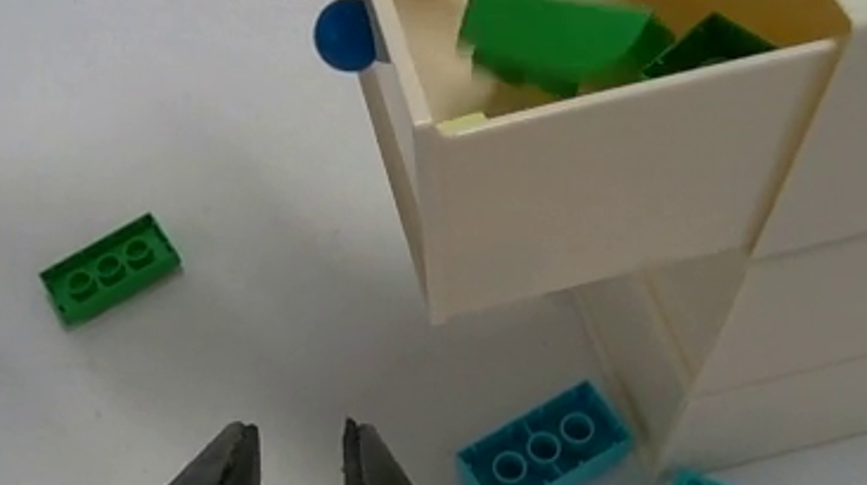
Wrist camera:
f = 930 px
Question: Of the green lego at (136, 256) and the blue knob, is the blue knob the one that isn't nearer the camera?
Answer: No

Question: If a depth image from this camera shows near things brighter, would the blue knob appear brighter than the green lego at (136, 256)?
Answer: Yes

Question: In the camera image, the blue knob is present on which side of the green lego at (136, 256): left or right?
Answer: Right

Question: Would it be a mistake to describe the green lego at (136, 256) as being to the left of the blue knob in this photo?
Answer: No

